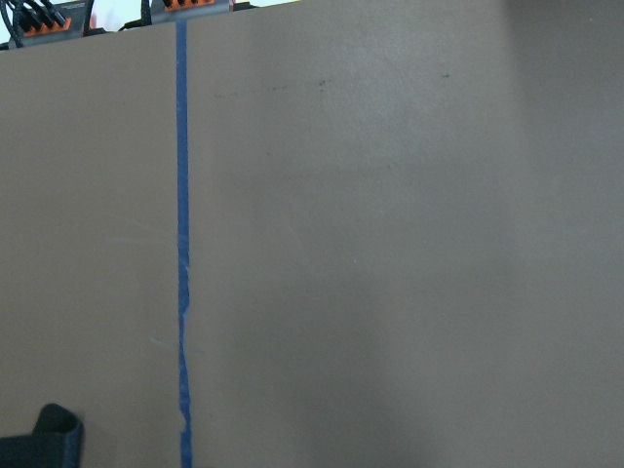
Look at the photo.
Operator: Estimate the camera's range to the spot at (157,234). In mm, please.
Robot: Approximately 384 mm.
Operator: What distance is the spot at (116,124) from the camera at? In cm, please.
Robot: Approximately 40.5 cm.
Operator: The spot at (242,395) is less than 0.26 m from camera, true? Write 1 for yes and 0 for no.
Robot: 0
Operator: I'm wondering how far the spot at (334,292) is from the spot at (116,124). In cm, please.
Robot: Approximately 24.7 cm.
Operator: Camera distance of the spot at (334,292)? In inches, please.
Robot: Approximately 14.0 in.
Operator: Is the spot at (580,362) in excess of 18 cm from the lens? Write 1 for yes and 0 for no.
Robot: 1
